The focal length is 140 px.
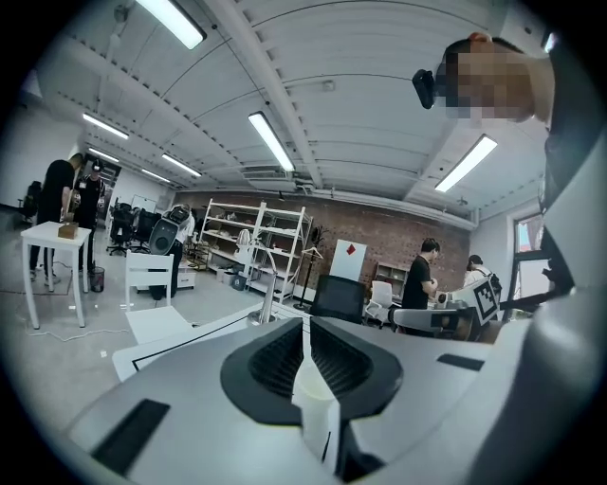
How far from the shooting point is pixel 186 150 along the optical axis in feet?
8.334

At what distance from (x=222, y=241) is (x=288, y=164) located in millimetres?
2988

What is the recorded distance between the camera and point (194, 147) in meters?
2.431

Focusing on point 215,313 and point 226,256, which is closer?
point 215,313

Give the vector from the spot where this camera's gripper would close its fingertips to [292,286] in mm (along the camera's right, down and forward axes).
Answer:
(-299, 884, 3069)

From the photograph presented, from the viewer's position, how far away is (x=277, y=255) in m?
3.397

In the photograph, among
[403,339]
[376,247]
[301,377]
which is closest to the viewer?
[403,339]

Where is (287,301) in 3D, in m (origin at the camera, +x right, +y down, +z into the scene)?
(-0.371, 1.195, 2.906)

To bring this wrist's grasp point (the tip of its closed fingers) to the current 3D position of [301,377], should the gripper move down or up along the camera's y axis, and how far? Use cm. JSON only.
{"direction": "down", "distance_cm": 33.7}

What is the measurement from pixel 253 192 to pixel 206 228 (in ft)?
5.785

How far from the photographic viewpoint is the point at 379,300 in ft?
7.396

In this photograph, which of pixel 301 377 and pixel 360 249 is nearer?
pixel 301 377

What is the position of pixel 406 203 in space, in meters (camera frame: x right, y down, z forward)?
(1.925, -0.810, 2.349)

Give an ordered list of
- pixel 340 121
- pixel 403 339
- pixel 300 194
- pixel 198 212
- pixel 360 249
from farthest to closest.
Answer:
pixel 198 212, pixel 300 194, pixel 360 249, pixel 340 121, pixel 403 339

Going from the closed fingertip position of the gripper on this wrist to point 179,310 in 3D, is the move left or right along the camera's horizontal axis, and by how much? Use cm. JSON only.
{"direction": "left", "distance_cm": 163.2}

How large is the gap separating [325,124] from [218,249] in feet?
12.784

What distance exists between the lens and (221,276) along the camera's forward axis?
2882mm

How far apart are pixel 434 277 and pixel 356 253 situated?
1.945 meters

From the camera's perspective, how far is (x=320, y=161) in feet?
8.125

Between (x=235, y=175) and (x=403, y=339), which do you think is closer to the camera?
(x=403, y=339)

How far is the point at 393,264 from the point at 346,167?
217.3cm

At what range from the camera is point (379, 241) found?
285.8 centimetres

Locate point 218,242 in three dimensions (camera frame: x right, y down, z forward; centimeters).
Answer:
(-257.1, -7.4, 387.4)

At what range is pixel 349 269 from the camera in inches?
95.92

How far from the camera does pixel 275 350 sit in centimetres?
6.8

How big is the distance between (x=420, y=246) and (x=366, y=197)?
1.587 meters

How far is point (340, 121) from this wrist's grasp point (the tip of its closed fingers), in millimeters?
2212
